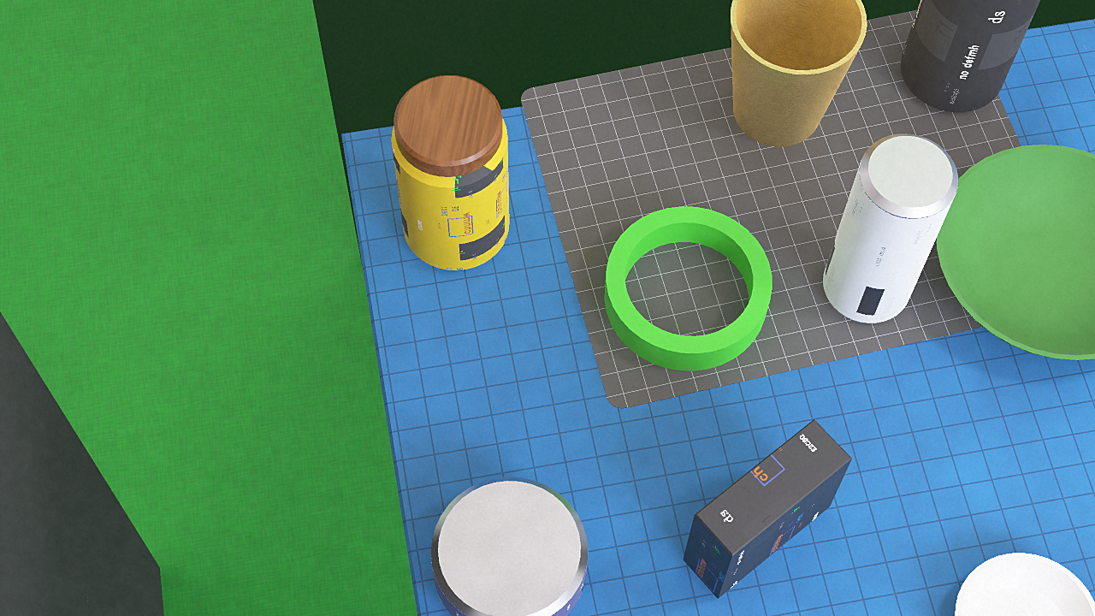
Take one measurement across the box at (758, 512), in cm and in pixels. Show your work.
Physical size ≈ 10.8 cm
Endpoints: (691, 568), (839, 447)
Size in the image = √((839 - 691)² + (568 - 447)²) = 191 px
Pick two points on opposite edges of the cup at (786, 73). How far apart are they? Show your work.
Physical size ≈ 6.8 cm
Endpoints: (732, 73), (845, 73)
Size in the image = 845 - 732 = 113 px
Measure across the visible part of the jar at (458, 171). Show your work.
Physical size ≈ 6.2 cm
Endpoints: (396, 173), (507, 171)
Size in the image = √((507 - 396)² + (173 - 171)²) = 111 px
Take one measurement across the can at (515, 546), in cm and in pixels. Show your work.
Physical size ≈ 8.4 cm
Endpoints: (431, 546), (587, 546)
Size in the image = 587 - 431 = 156 px
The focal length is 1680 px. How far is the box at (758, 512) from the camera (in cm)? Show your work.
Distance = focal length × physical size / size in the image = 1680 × 10.8 / 191 = 95.0 cm
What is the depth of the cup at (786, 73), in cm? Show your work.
Distance = focal length × physical size / size in the image = 1680 × 6.8 / 113 = 101.1 cm
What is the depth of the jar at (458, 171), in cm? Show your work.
Distance = focal length × physical size / size in the image = 1680 × 6.2 / 111 = 93.8 cm
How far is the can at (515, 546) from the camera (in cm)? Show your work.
Distance = focal length × physical size / size in the image = 1680 × 8.4 / 156 = 90.5 cm
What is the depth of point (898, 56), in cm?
109.4
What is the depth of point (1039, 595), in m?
0.927
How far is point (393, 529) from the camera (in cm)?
174.5
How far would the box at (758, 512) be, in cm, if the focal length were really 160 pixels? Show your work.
Distance = focal length × physical size / size in the image = 160 × 10.8 / 191 = 9.0 cm
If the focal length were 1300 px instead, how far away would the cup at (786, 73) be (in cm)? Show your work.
Distance = focal length × physical size / size in the image = 1300 × 6.8 / 113 = 78.2 cm
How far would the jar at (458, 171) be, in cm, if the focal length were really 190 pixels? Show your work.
Distance = focal length × physical size / size in the image = 190 × 6.2 / 111 = 10.6 cm
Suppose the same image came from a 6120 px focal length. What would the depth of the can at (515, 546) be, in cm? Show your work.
Distance = focal length × physical size / size in the image = 6120 × 8.4 / 156 = 329.5 cm
